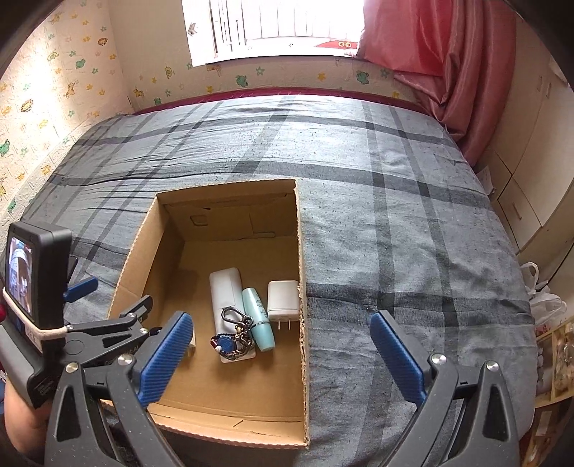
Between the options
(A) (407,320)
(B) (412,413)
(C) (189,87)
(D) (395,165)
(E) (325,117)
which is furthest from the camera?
(C) (189,87)

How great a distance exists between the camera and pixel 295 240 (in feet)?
1.191

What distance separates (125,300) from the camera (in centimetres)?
21.3

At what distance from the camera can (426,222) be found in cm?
36.7

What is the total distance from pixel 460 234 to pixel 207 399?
1.723 ft

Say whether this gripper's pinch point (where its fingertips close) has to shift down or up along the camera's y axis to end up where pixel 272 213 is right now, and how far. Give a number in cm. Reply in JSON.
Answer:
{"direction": "up", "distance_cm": 9.0}

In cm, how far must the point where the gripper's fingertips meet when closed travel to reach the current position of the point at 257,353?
16.9

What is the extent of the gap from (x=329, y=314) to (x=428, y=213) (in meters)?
0.302

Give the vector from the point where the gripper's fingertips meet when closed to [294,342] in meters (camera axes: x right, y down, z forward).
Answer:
(0.014, 0.084, 0.140)

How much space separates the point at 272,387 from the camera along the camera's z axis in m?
0.237

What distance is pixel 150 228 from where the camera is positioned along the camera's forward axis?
272mm

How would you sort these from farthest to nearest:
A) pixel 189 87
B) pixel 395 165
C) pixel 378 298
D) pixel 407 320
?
1. pixel 189 87
2. pixel 395 165
3. pixel 378 298
4. pixel 407 320

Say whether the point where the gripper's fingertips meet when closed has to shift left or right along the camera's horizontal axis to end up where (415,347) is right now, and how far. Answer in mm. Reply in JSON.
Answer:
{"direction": "right", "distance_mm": 58}

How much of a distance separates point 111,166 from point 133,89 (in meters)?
1.101

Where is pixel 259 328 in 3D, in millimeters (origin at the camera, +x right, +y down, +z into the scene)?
(-28, 97, 258)

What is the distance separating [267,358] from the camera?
0.259 m

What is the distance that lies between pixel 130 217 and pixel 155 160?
0.261 metres

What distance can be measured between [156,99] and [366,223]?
5.597ft

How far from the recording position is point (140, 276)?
24.4 cm

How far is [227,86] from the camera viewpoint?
42.20 inches

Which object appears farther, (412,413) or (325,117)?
(325,117)

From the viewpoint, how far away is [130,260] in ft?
0.758

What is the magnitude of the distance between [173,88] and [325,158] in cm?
136.6

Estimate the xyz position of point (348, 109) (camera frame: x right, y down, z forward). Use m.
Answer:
(0.239, -0.510, 0.666)

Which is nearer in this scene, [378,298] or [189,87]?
[378,298]

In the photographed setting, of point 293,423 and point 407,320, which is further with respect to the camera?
point 407,320

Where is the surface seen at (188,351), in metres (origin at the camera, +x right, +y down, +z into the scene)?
(-0.132, 0.142, 0.265)
